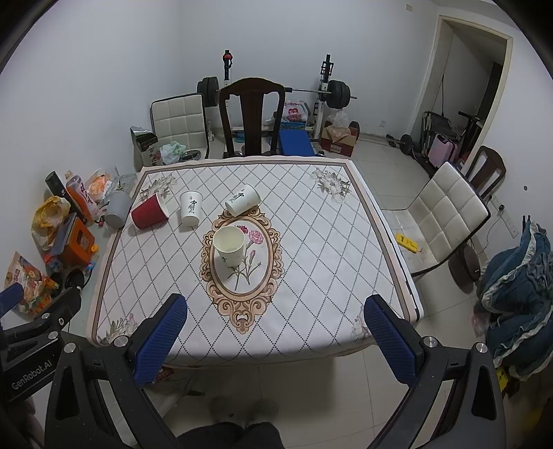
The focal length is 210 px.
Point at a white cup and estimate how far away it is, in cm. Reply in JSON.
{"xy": [191, 208], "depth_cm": 57.5}
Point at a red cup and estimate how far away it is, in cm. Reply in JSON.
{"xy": [149, 215], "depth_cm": 55.8}
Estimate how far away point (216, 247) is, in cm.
46.7
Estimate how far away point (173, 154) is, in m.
1.26
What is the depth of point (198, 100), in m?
1.19
